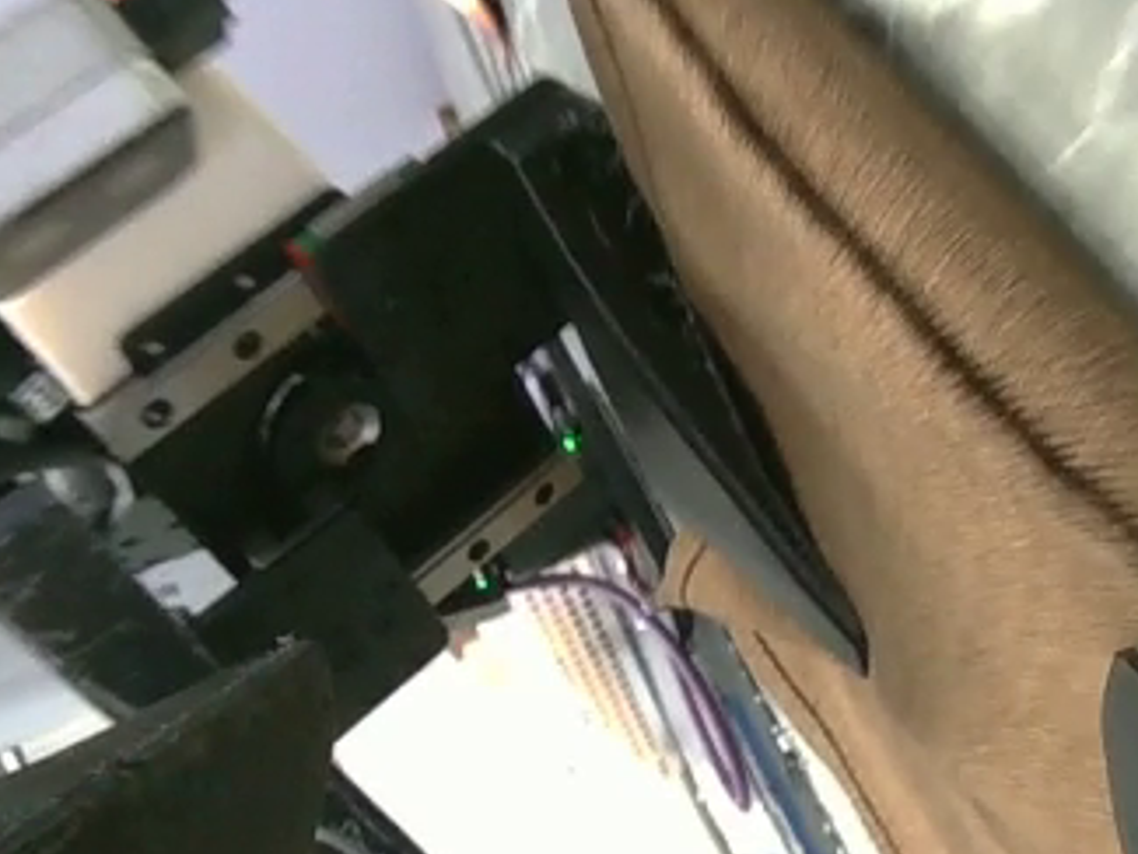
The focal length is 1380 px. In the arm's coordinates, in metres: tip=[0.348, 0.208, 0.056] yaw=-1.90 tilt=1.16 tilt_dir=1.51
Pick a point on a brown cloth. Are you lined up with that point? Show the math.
Brown cloth: pixel (1034, 502)
Spot straight below the gripper: (1021, 552)
Gap right in the picture ≈ 0.000 m
Gap up in the picture ≈ 0.015 m
Picture right, in the arm's axes = (cos(yaw), sin(yaw)) = (cos(-1.90), sin(-1.90)) = (-0.323, -0.946)
Picture up, in the arm's axes = (-sin(yaw), cos(yaw)) = (0.946, -0.323)
Move = gap right × picture right + gap up × picture up = 0.000 × (-0.323, -0.946) + 0.015 × (0.946, -0.323) = (0.014, -0.005) m
Target = tip + move = (0.348, 0.208) + (0.014, -0.005) = (0.362, 0.203) m
Distance to move = √(0.014² + (-0.005)²) = 0.015 m
Lined up (within 0.02 m)? 0.015 < 0.02, so yes
